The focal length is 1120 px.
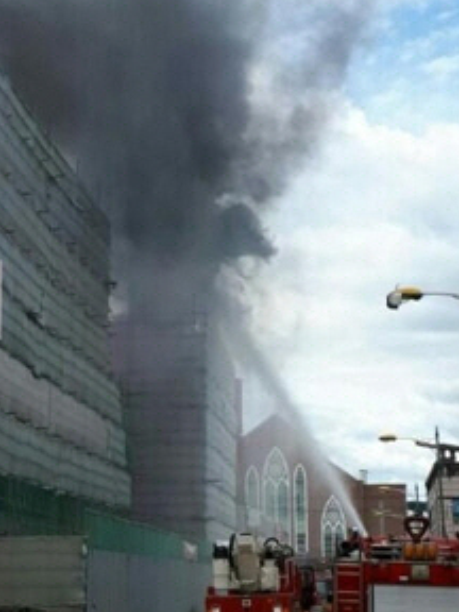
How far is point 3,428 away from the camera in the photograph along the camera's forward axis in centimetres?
3245

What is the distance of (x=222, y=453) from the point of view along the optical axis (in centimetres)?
5894

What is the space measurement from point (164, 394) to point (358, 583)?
42200mm

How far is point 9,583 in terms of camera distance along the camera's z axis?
82.0 feet

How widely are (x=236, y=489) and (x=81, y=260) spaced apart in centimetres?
2742

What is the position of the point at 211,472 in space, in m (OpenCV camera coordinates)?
(-0.90, 8.36, 55.67)

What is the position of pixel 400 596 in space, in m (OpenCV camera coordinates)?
(2.01, 3.40, 12.91)

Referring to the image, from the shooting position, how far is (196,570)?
41976 millimetres

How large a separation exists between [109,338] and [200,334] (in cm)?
607

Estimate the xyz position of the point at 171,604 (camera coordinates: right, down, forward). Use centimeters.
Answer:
(-194, 993, 3654)

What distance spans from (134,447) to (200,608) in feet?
44.0

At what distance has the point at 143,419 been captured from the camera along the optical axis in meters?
54.9

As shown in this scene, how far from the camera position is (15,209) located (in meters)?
36.5

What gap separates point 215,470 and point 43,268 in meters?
21.1

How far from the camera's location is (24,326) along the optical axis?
35.9 m

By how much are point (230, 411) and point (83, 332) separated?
63.8 ft

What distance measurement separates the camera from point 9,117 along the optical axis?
36684 millimetres

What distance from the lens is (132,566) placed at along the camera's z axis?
101ft
